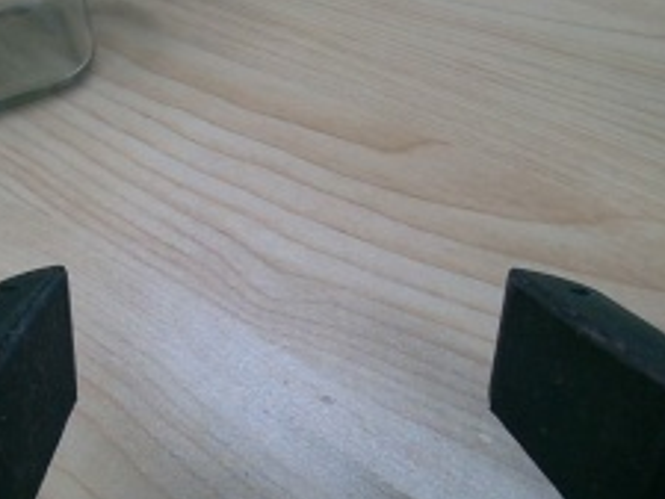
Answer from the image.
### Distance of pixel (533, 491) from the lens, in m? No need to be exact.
The depth is 0.12 m.

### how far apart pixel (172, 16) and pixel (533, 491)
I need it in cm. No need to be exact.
Around 19 cm.

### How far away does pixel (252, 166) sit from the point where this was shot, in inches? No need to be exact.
About 7 in from the camera.

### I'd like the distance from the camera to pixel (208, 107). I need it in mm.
Somewhere near 196 mm.

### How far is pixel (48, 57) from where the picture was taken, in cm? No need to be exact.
Its depth is about 18 cm.

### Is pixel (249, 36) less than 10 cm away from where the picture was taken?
no

